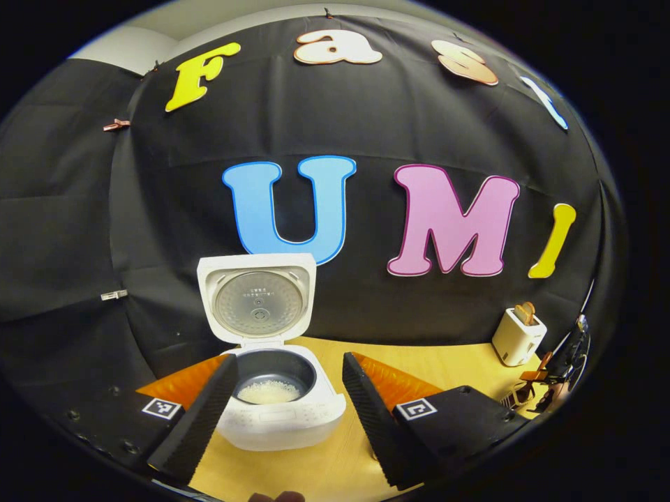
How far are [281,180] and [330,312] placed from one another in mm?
438

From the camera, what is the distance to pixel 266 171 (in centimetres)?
48.6

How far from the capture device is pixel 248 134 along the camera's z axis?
1.501 ft

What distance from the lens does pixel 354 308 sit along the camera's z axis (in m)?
0.63

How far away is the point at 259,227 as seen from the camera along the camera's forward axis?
546mm

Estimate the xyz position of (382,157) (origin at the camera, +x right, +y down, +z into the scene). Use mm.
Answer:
(113, -232, 453)

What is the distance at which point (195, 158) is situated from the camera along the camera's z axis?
488mm

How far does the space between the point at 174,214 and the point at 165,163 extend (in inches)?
7.76

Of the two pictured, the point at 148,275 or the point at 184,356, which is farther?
the point at 184,356

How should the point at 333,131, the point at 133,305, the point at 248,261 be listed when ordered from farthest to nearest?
the point at 133,305 → the point at 333,131 → the point at 248,261

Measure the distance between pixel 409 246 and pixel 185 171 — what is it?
65.6 cm

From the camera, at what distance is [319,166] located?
471mm

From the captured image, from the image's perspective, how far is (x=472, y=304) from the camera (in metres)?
0.57

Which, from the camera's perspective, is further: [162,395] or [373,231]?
[373,231]

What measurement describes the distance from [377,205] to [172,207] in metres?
0.61

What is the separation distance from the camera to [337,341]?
0.73m

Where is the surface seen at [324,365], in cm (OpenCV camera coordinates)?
(-1.5, 40.1, 60.9)

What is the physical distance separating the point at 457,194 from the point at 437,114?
219 millimetres

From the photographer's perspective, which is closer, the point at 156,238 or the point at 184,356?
the point at 156,238

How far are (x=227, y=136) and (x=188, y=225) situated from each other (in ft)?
1.08

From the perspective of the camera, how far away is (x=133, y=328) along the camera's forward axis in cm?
52.2

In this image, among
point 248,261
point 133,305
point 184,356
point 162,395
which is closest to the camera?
point 162,395

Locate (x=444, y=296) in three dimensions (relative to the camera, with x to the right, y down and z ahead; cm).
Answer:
(32.2, 14.4, 58.2)
